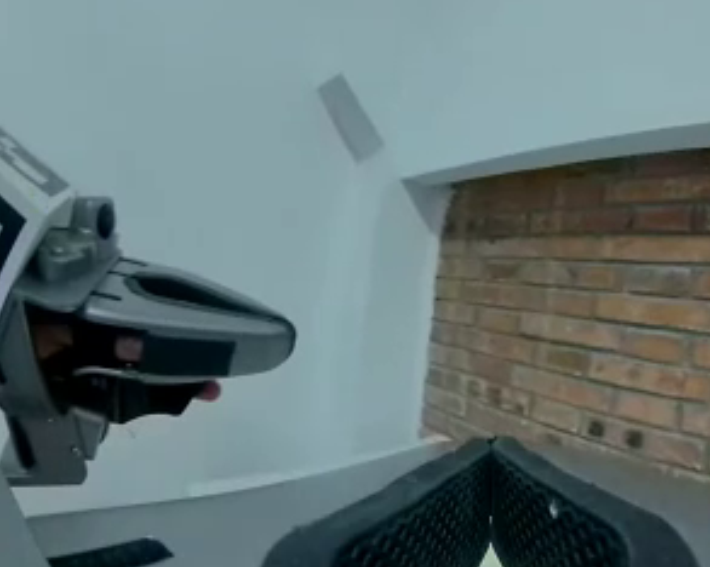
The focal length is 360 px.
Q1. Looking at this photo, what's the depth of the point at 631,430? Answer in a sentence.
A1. The camera is separated from the point at 631,430 by 0.496 m.

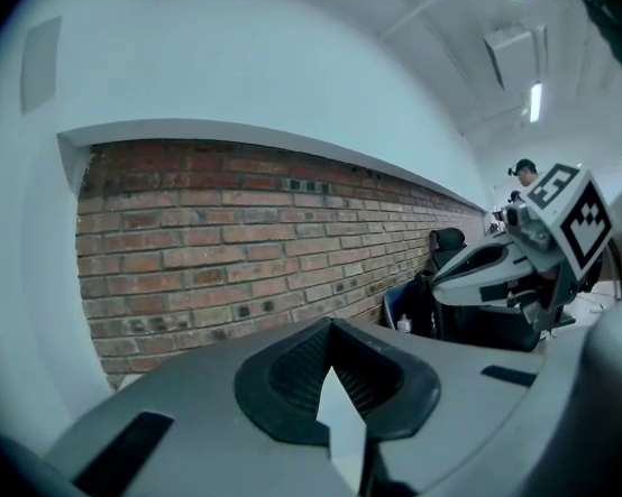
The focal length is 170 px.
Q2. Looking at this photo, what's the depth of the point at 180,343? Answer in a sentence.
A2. The camera is separated from the point at 180,343 by 0.397 m.

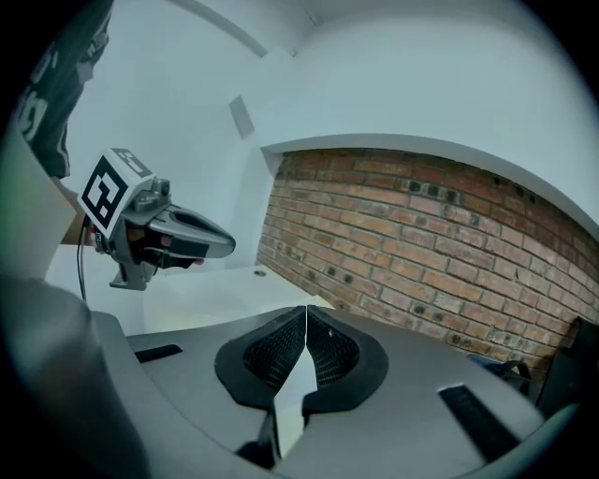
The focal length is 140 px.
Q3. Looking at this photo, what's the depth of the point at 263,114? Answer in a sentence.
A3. The camera is separated from the point at 263,114 by 0.637 m.

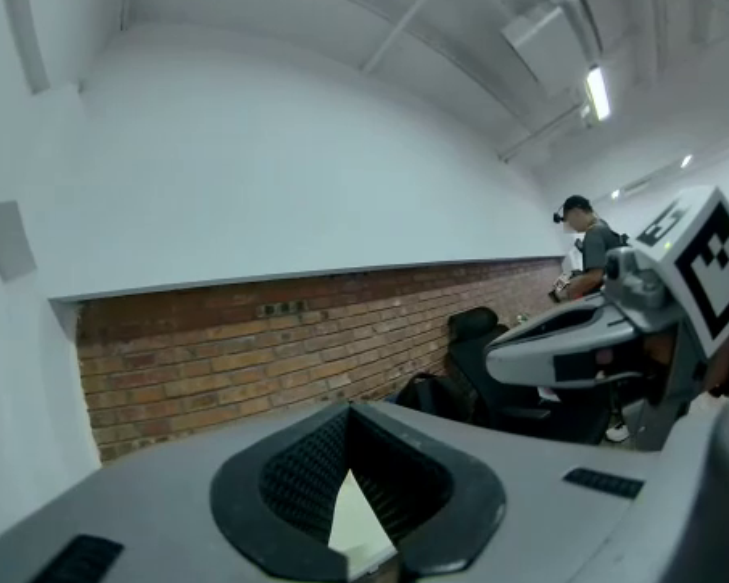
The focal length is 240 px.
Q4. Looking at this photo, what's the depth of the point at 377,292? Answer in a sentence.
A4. The camera is separated from the point at 377,292 by 1.234 m.

